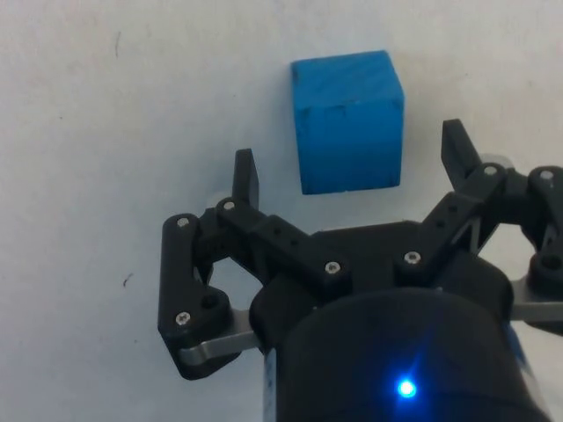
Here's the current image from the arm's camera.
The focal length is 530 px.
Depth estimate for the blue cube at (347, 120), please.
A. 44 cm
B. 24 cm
B
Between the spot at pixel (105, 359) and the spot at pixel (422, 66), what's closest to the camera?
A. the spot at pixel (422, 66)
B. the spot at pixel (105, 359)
A
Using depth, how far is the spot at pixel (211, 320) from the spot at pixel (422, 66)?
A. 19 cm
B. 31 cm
A
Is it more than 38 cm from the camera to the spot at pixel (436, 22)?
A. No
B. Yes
A
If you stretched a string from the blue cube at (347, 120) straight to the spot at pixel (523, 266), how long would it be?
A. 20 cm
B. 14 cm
A
